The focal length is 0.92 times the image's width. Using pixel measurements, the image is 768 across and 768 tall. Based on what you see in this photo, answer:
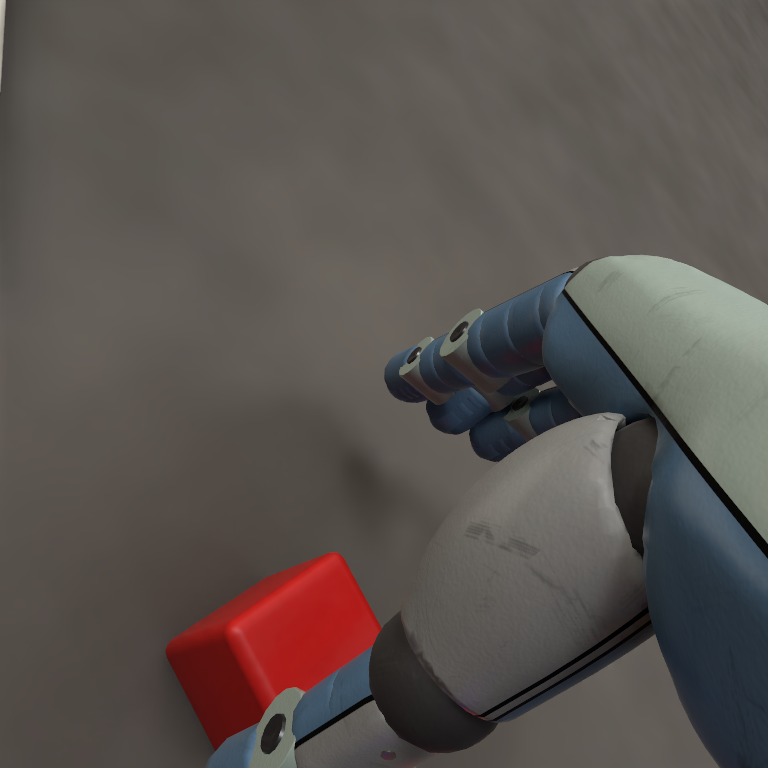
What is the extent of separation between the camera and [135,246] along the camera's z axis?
20.5 centimetres

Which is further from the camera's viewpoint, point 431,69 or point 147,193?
point 431,69

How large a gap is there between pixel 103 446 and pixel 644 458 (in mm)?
141

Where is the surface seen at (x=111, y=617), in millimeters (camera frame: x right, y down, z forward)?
(-62, 53, 162)

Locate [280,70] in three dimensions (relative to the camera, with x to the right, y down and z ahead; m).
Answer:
(-0.041, -0.123, 0.279)

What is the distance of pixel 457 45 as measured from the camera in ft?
1.25

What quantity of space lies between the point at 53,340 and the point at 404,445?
0.374 feet

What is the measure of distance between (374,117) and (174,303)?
0.483 feet

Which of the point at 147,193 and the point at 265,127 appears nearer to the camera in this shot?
the point at 147,193

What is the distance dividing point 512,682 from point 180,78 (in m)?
0.23

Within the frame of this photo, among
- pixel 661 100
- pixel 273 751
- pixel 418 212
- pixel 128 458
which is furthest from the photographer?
pixel 661 100

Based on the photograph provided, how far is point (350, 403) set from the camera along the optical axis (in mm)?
233

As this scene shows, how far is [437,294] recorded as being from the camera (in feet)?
0.94

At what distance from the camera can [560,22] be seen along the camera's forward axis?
0.49 metres

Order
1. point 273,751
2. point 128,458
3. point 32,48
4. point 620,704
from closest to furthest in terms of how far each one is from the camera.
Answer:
point 273,751 → point 128,458 → point 32,48 → point 620,704

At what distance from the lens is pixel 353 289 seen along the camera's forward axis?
0.26 metres

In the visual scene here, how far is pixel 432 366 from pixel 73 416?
0.293 feet

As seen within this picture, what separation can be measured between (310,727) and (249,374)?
0.13 m

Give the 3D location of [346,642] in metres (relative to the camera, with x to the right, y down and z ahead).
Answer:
(-0.008, 0.057, 0.157)

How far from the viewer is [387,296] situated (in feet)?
0.87

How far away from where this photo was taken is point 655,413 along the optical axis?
0.249 ft

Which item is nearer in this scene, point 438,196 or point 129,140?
point 129,140

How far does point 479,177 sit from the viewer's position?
13.46 inches
